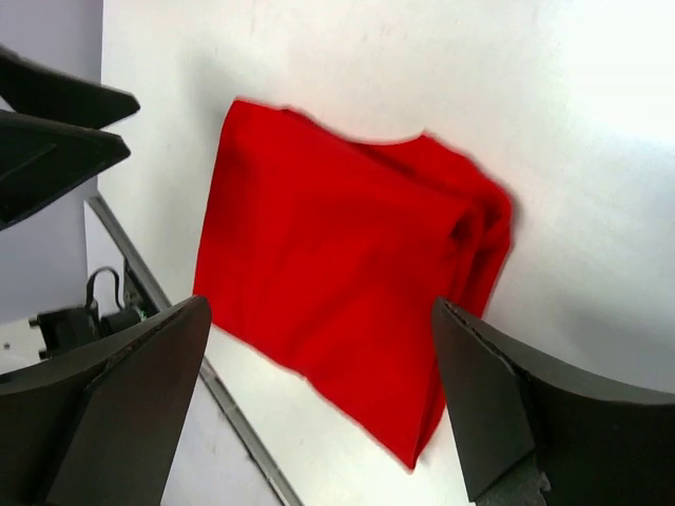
The gap between the jaw tips and the red t-shirt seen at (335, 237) is about 14 centimetres.
